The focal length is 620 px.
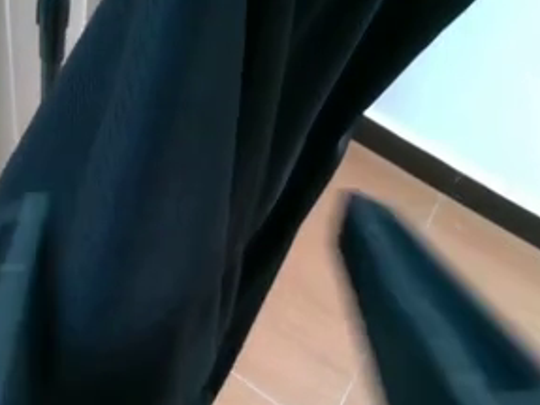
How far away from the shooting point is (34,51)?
0.876 m

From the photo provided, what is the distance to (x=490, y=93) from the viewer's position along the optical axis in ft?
5.017

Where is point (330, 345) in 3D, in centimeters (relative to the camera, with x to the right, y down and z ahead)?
(12.7, 31.7, 138.4)

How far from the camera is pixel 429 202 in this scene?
1715 mm

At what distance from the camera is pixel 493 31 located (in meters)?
1.440

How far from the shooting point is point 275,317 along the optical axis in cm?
138.5

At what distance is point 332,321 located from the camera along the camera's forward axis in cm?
142.3

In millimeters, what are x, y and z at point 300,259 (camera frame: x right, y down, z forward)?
(65, 136, 1498)

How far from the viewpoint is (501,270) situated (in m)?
1.635

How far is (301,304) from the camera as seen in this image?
1427 mm

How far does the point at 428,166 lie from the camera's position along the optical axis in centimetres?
171.2
